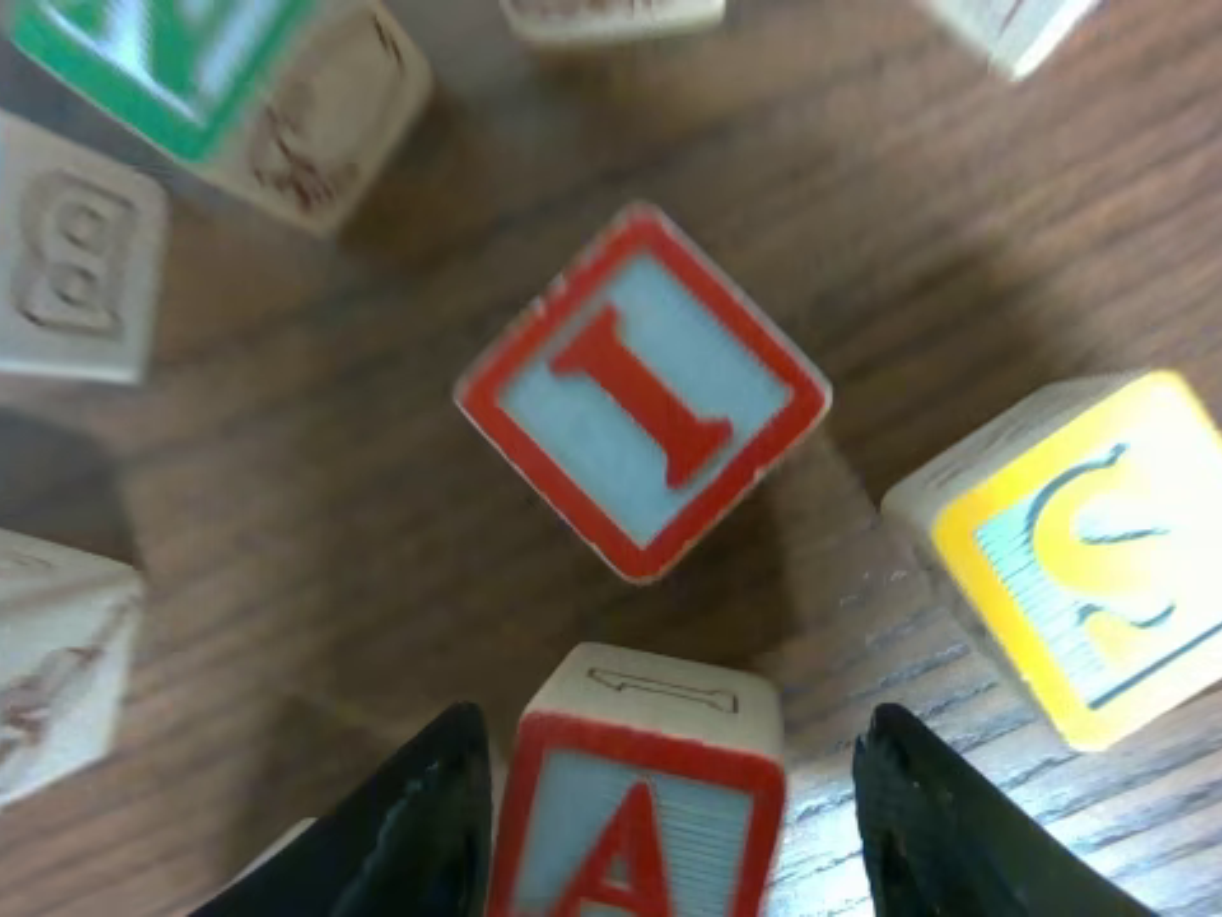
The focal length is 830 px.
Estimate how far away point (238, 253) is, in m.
0.123
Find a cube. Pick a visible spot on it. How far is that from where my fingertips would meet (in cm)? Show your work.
Where the fingertips would meet: pixel (659, 753), depth ≈ 9.5 cm
Cube: pixel (647, 778), depth ≈ 8.2 cm
Ahead = object depth − fingertip depth = 8.2 − 9.5 = -1.3 cm
Right of the fingertips ≈ -0.1 cm
Down from the fingertips ≈ -0.2 cm
Straight-line distance = √(ahead² + right² + down²) = √((-1.3)² + (-0.1)² + (-0.2)²) = 1.3 cm
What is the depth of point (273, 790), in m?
0.124
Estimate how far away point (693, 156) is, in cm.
11.7
